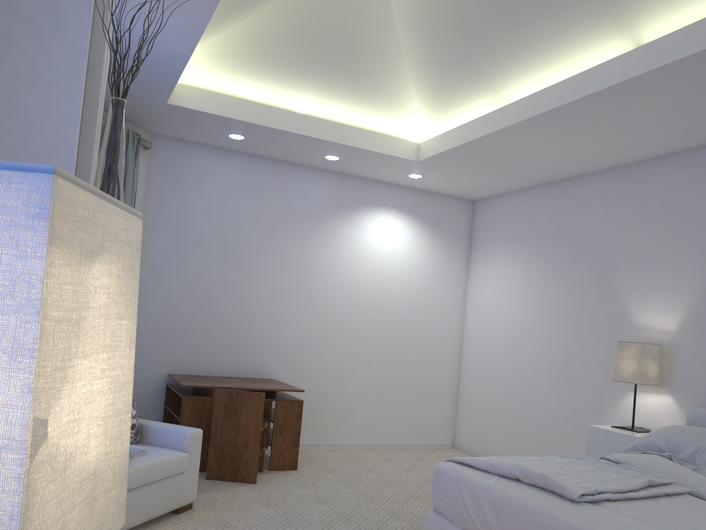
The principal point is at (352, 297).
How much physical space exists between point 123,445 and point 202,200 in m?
4.68

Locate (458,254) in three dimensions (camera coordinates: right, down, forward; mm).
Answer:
(1059, -438, 6152)

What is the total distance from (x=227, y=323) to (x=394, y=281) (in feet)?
5.42

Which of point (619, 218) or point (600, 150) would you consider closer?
point (600, 150)

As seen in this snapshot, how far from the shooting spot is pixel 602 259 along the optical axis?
183 inches

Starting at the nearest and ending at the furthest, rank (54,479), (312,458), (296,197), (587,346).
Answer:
1. (54,479)
2. (587,346)
3. (312,458)
4. (296,197)

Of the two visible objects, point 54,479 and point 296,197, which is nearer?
point 54,479

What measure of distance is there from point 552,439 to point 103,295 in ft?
16.1

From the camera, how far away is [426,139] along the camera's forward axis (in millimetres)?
5100

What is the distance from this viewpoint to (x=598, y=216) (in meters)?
4.74

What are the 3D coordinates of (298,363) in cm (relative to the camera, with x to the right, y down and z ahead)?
(-48, 58, 542)

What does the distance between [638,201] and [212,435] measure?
3437 mm

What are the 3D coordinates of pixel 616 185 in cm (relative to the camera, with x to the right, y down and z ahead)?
(199, -85, 461)

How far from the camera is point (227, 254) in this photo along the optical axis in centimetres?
515

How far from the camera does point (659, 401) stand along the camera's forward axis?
410cm

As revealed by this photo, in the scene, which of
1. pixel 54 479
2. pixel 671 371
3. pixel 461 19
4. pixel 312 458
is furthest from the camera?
pixel 312 458

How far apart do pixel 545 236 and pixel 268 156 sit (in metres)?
2.48

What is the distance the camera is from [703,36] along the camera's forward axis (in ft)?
9.07

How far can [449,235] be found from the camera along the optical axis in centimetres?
610

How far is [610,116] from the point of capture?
3.64 m

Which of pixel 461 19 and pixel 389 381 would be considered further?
pixel 389 381

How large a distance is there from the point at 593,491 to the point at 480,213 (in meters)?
4.07

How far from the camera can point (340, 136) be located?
4.68 m
